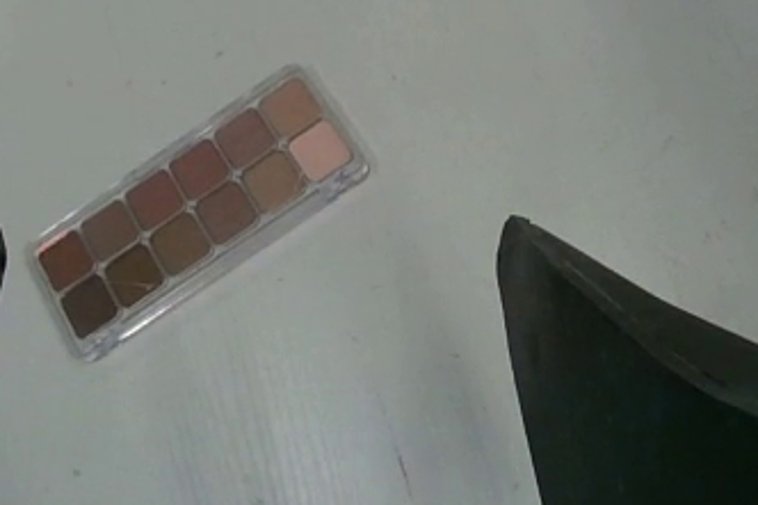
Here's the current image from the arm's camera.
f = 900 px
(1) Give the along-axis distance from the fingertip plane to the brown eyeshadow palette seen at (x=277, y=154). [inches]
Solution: 5.2 inches
